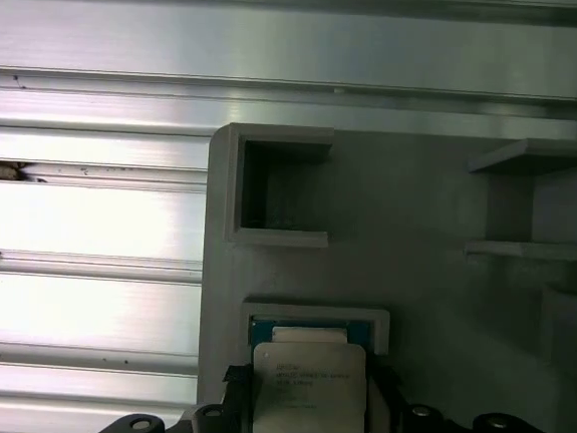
What is the depth value of the surface at 498,195, in m? 0.163
The surface at 95,341 and the surface at 525,252: which one is nearer to the camera? surface at 525,252
What is the direct line distance between the surface at 155,284 and the surface at 498,195, in m? 0.149
Find the distance between the surface at 6,372 and the camera. [m] 0.171
Tell me the distance from the viewpoint to the surface at 155,284. [m] 0.170
Distance of the surface at 472,258 from the lens, in m? 0.163
What is the depth value of the surface at 567,138, in m? 0.169
Straight-line distance, the surface at 6,372 to the surface at 472,258, in m? 0.207
